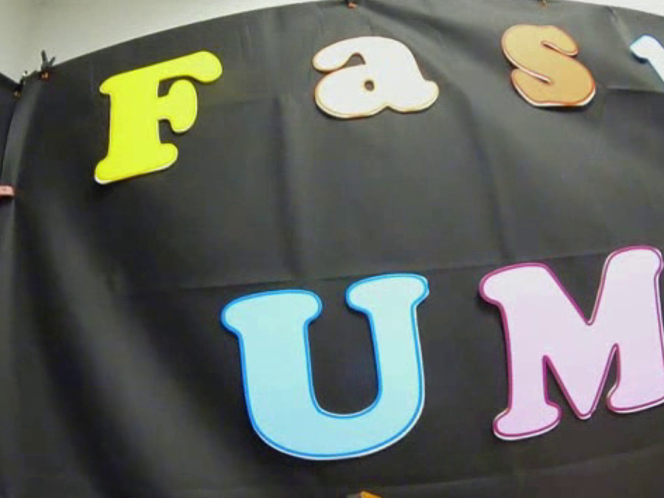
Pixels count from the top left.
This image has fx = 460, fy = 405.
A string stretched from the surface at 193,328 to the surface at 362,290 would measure 11.4 inches.
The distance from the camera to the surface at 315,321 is 27.8 inches.
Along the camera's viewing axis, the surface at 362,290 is 28.2 inches out.
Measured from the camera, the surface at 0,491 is 21.6 inches away.
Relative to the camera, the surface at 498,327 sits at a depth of 26.6 inches.
